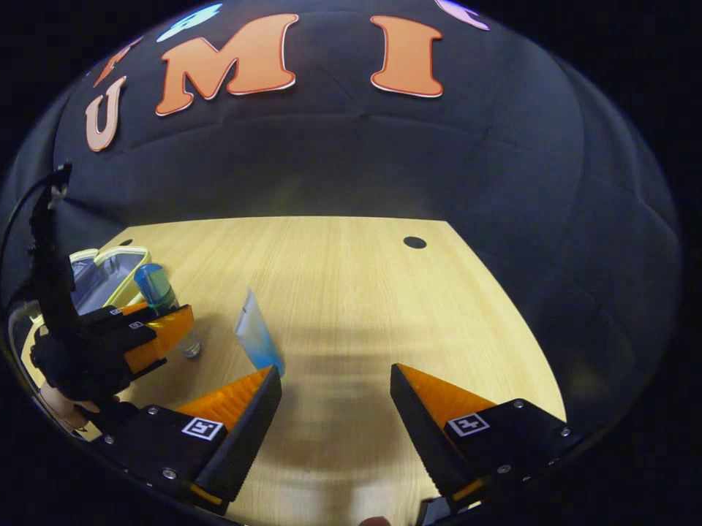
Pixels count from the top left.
(1) Which one's further back, the point at column 420, row 193 or the point at column 320, row 376?
a) the point at column 320, row 376
b) the point at column 420, row 193
Solution: b
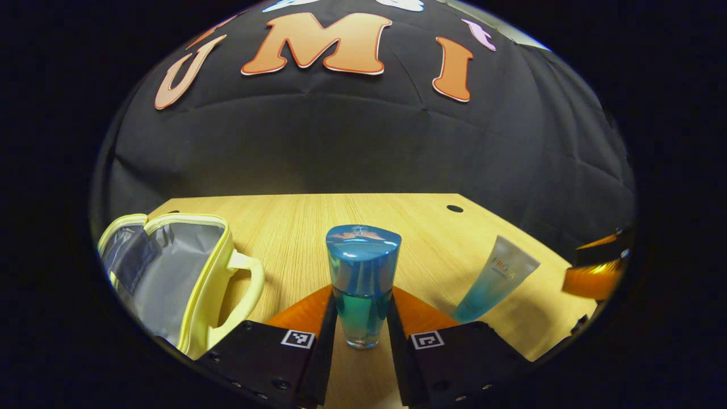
(2) Which one's further back, the point at column 498, row 279 or the point at column 363, row 157?
a) the point at column 363, row 157
b) the point at column 498, row 279
Solution: a
